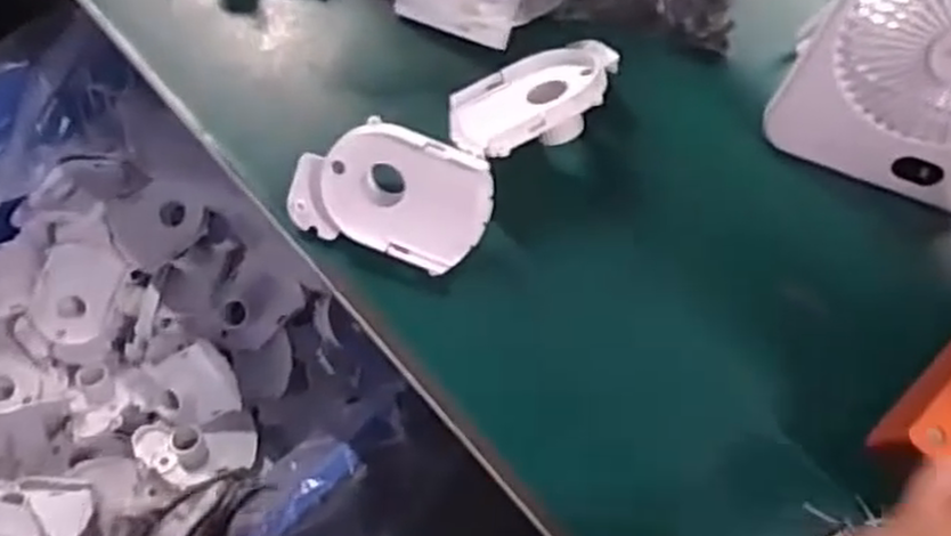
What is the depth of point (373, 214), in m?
0.44
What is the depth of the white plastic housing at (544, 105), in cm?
47.6
